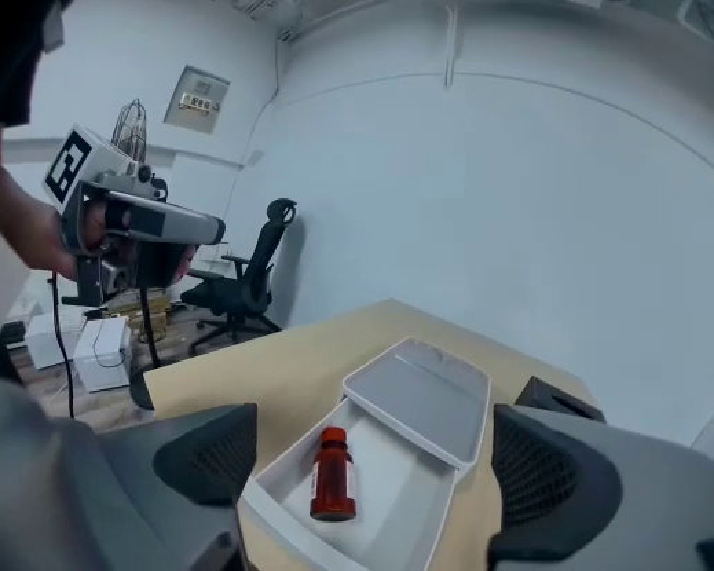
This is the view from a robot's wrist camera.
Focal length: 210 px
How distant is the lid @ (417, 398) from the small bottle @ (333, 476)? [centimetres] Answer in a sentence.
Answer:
In the real scene, the small bottle @ (333, 476) and the lid @ (417, 398) are separated by 15.3 cm, point to point.
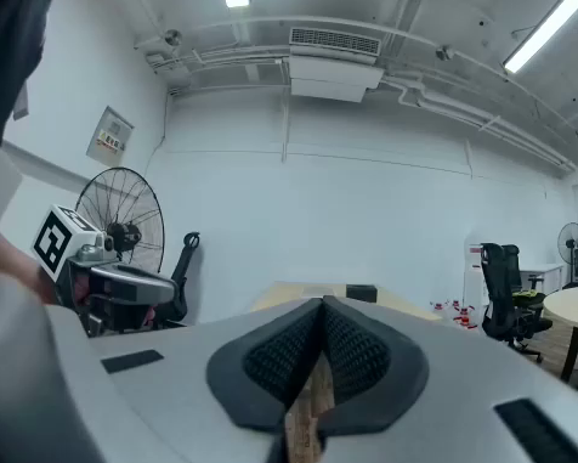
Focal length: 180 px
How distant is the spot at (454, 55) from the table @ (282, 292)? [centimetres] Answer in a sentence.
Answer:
In the real scene, the table @ (282, 292) and the spot at (454, 55) are separated by 337.9 cm, point to point.
